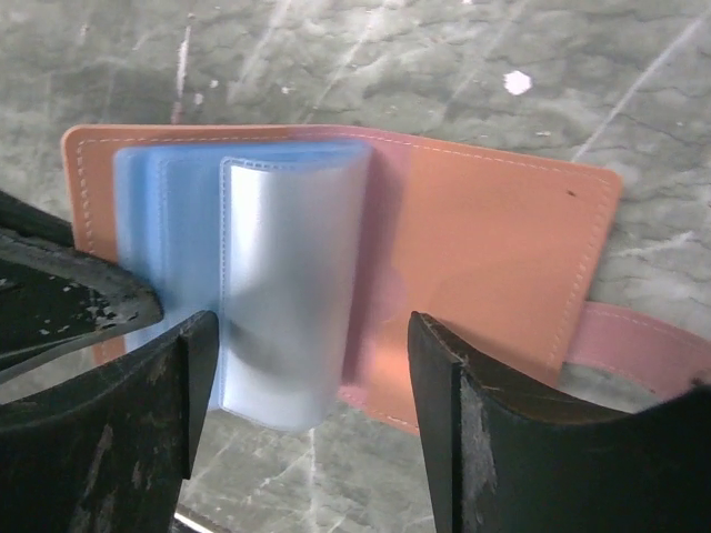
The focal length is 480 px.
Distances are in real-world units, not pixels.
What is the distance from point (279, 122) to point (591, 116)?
100 millimetres

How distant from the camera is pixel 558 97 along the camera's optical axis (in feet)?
0.47

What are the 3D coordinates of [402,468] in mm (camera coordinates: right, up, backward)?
(18, -80, -192)

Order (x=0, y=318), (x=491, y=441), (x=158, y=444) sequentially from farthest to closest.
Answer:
(x=0, y=318) > (x=158, y=444) > (x=491, y=441)

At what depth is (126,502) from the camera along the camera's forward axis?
0.08 m

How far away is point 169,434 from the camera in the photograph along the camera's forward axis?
0.11 m

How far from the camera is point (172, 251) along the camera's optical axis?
0.13m

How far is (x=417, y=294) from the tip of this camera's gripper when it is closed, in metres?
0.04

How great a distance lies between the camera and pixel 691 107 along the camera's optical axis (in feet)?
0.44

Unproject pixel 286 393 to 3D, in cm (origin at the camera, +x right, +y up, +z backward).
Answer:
(-2.2, -4.0, -15.2)

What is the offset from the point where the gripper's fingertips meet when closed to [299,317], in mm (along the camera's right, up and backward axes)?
(-3, 3, 6)

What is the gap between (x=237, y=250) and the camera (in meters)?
0.13

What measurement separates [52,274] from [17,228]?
0.02m

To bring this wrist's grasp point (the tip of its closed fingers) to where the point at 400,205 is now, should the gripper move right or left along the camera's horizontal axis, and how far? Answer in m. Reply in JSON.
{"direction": "right", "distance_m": 0.028}

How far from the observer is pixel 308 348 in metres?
0.15

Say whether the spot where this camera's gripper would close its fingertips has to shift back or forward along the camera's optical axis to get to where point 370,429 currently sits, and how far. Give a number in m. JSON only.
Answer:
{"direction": "forward", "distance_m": 0.043}

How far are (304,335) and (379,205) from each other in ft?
0.17

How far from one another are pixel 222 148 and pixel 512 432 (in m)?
0.10

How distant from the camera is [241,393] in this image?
152 mm

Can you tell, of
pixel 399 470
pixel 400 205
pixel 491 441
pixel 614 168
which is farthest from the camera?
pixel 399 470

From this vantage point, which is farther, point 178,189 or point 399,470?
point 399,470

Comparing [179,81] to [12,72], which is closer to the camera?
[179,81]

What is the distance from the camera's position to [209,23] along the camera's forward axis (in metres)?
0.17

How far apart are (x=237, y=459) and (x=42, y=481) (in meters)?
0.17

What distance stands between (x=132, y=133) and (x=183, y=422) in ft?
0.24

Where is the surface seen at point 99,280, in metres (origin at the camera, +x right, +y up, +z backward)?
(-0.068, -0.004, -0.124)

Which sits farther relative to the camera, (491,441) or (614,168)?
(614,168)
